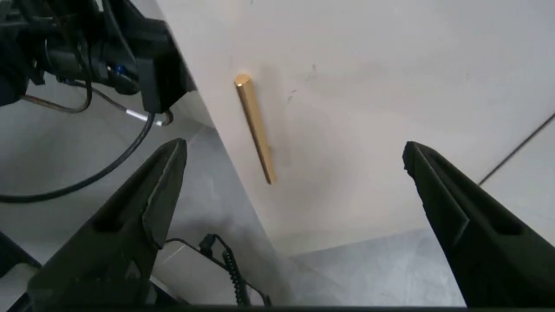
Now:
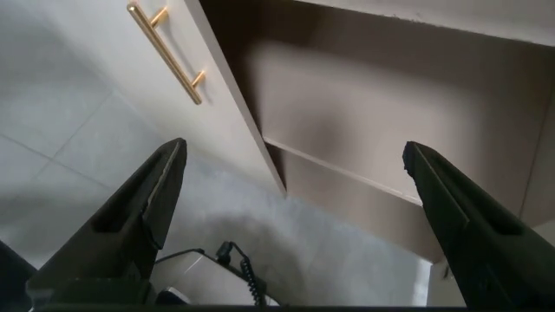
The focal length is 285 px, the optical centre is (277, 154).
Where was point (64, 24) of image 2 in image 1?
out of view
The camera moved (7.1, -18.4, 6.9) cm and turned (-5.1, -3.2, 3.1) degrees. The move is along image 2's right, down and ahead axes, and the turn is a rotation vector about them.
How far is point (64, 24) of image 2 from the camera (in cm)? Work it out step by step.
In image 1: out of view, so can't triangulate
Depth ≈ 45.6 cm
